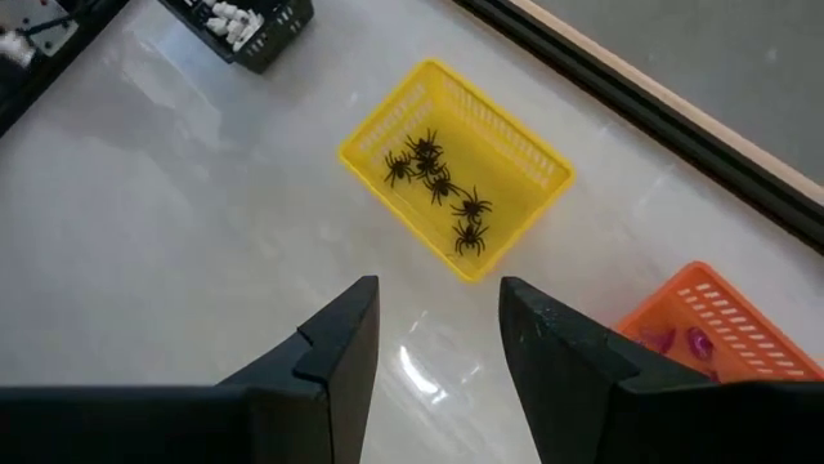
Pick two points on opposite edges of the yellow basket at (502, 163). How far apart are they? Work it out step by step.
Real size: about 12.1 cm
Edges: (403, 220), (505, 113)
Size in pixels = sqrt((505 - 403)^2 + (220 - 113)^2) = 148 px
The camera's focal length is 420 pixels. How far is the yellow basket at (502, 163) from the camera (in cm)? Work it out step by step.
Depth = focal length * real size / size in pixels = 420 * 12.1 / 148 = 34.3 cm
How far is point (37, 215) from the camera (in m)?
0.460
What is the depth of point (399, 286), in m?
0.361
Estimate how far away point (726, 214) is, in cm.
32.0
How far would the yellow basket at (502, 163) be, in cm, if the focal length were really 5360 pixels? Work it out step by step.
Depth = focal length * real size / size in pixels = 5360 * 12.1 / 148 = 438.2 cm
